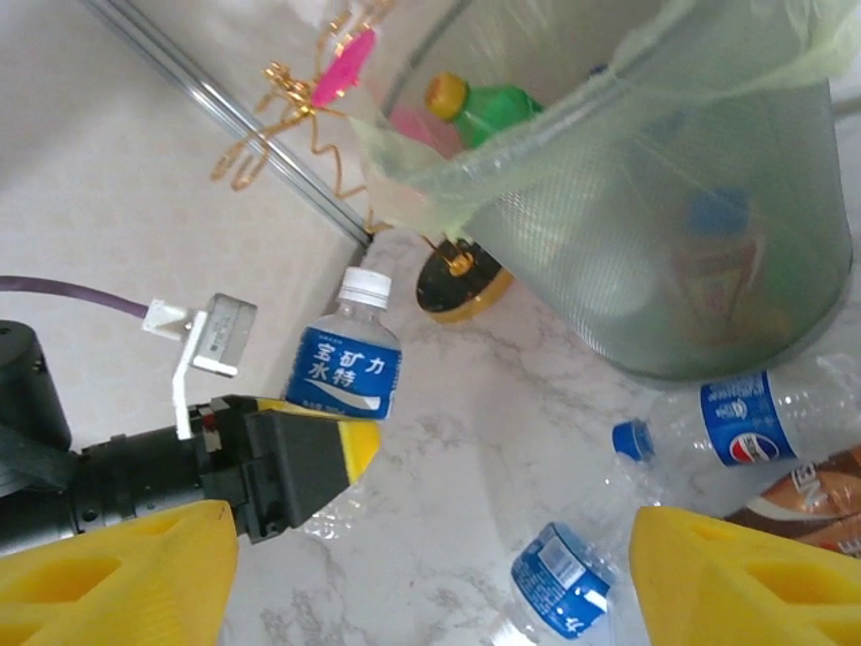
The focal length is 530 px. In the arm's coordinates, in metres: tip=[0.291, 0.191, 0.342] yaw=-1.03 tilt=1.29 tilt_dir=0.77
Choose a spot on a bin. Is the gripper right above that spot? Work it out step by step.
Bin: at (646, 202)
Spot straight below the gripper: below the image
Error right in the image ≈ 0.051 m
Error up in the image ≈ 0.190 m
Image right, in the arm's axes = (cos(yaw), sin(yaw)) = (cos(-1.03), sin(-1.03)) = (0.515, -0.857)
Image up, in the arm's axes = (-sin(yaw), cos(yaw)) = (0.857, 0.515)
Move = error right × image right + error up × image up = 0.051 × (0.515, -0.857) + 0.190 × (0.857, 0.515) = (0.189, 0.054) m
Goal = tip + move = (0.291, 0.191) + (0.189, 0.054) = (0.480, 0.245) m
Length of the move = √(0.189² + 0.054²) = 0.197 m
Lined up (within 0.02 m)? 0.197 ≥ 0.02, so no
